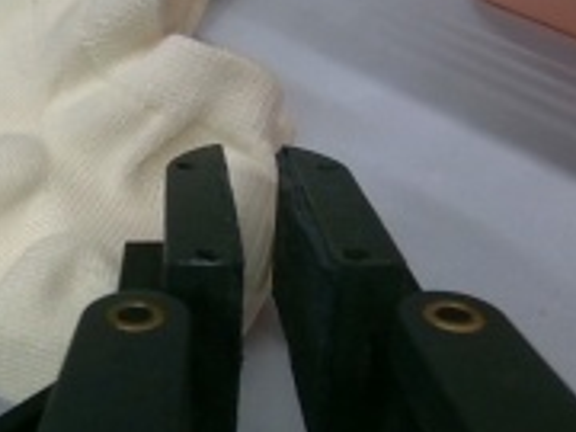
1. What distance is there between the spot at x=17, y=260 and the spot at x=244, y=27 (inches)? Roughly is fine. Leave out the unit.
3
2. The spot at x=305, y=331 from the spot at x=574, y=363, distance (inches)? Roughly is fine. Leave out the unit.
2
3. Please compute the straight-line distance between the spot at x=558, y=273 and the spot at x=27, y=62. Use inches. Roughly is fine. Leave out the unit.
4
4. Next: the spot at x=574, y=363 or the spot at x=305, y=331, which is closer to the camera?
spot at x=305, y=331
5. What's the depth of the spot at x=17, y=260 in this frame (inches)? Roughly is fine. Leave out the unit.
4
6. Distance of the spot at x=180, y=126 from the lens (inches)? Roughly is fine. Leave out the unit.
4
